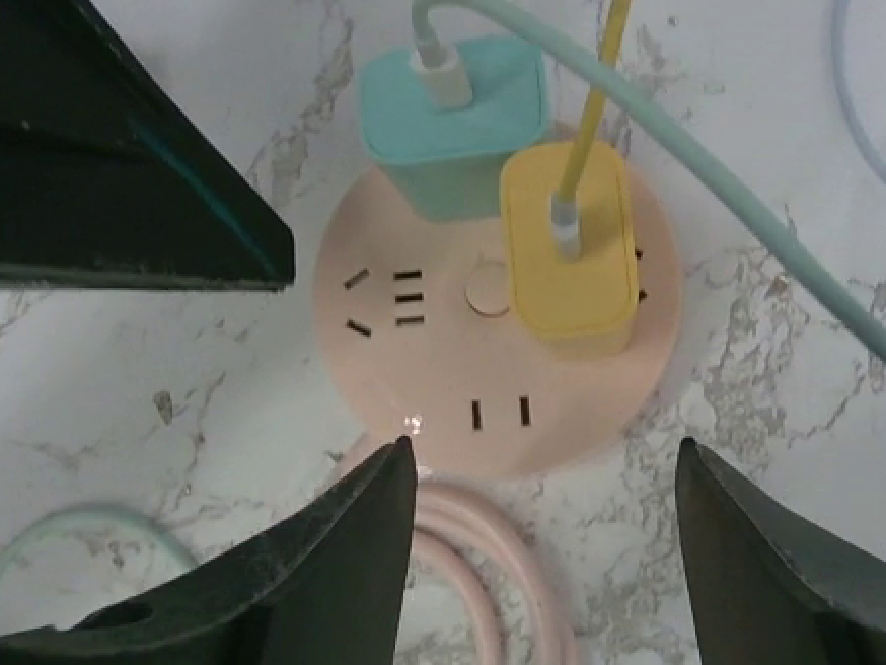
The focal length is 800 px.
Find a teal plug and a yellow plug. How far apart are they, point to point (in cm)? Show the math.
Teal plug: at (443, 155), depth ≈ 17.3 cm
Yellow plug: at (578, 307), depth ≈ 16.5 cm
Offset across the image ≈ 4.5 cm
Depth offset = 17.3 - 16.5 = 0.8 cm
Distance = sqrt(offset across the image^2 + depth offset^2) = sqrt(4.5^2 + 0.8^2) = 4.6 cm
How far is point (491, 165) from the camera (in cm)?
17.9
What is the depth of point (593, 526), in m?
0.230
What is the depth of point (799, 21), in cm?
24.4
